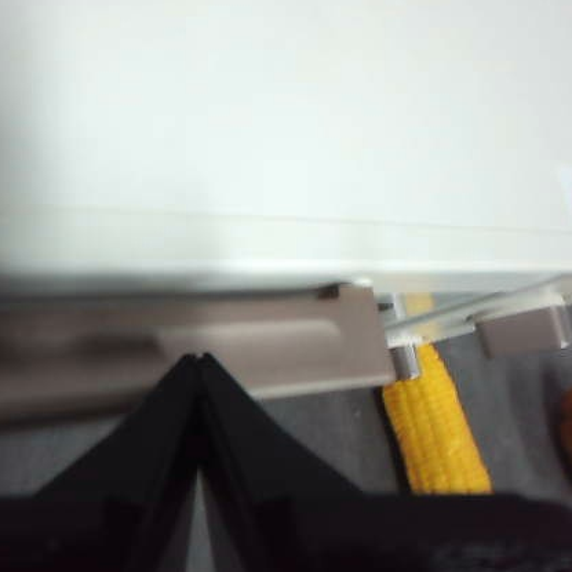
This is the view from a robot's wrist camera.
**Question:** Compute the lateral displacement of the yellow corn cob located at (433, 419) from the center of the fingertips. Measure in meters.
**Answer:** right 0.142 m

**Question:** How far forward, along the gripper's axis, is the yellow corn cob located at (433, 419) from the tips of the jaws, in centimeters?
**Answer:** roughly 21.5 cm

